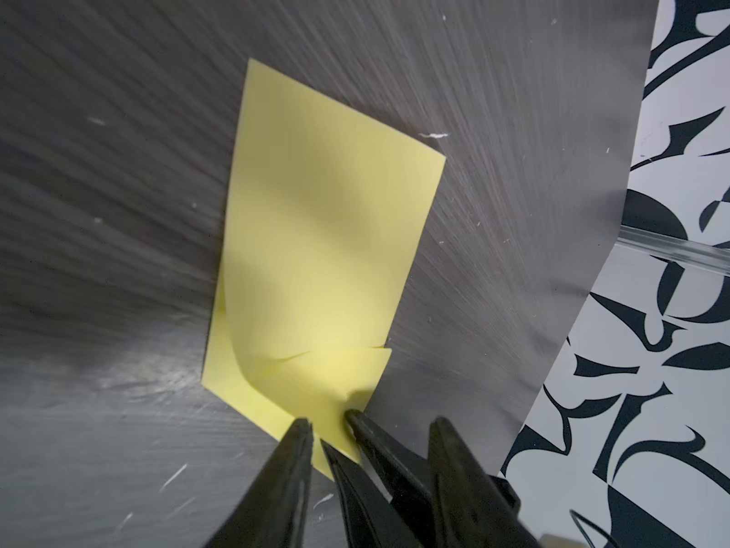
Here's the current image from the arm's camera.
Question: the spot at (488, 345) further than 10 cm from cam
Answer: Yes

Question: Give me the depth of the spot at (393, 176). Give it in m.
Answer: 0.138

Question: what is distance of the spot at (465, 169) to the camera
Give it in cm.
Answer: 17.6

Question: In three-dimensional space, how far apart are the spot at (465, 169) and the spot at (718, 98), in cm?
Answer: 49.7

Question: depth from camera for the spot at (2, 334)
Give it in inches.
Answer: 2.9

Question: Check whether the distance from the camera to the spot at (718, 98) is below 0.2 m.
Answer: No

